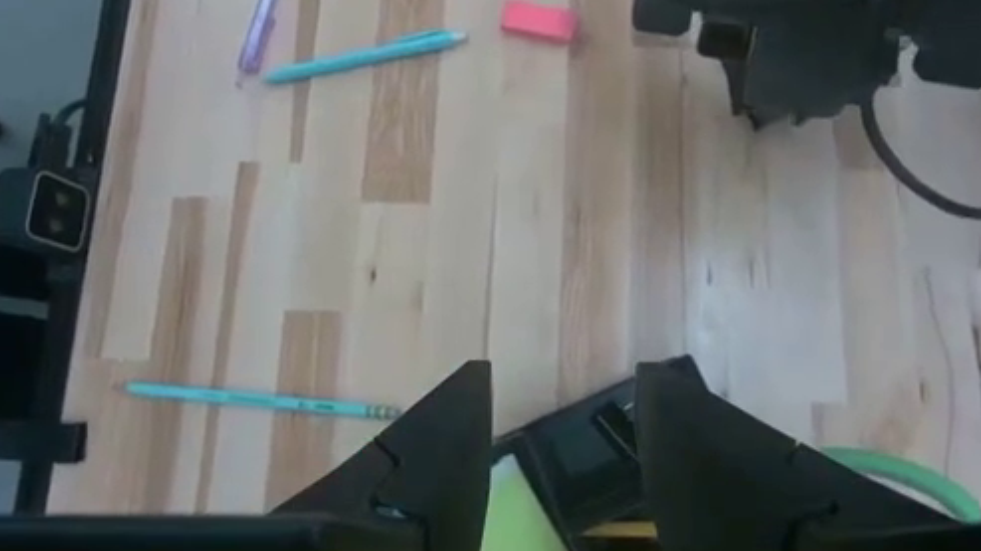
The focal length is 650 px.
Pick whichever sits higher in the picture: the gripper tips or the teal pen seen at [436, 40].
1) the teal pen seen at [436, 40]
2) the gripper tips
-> 1)
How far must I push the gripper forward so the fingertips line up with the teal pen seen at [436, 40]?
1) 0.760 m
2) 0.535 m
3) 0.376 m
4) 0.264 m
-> 3)
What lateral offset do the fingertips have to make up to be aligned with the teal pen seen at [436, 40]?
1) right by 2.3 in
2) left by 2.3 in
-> 2)
